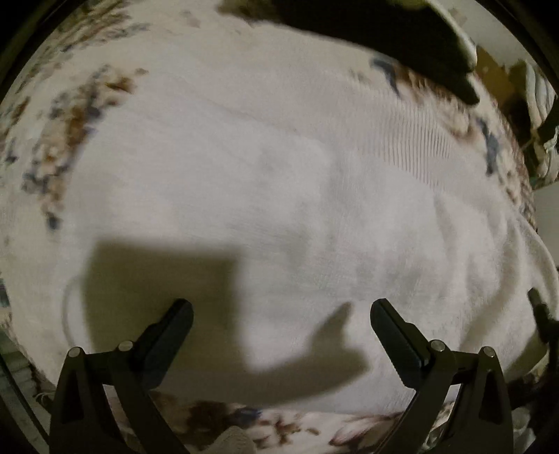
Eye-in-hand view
The camera is separated from the point at (327, 109) by 6 inches.
Measured in 3D, the distance from the point at (138, 259) to the point at (327, 109) is 7 inches.
The flat white knit garment located at (280, 182) appears at a camera distance of 5 inches.
Along the camera's viewing axis, the point at (195, 179) is 5 inches out.
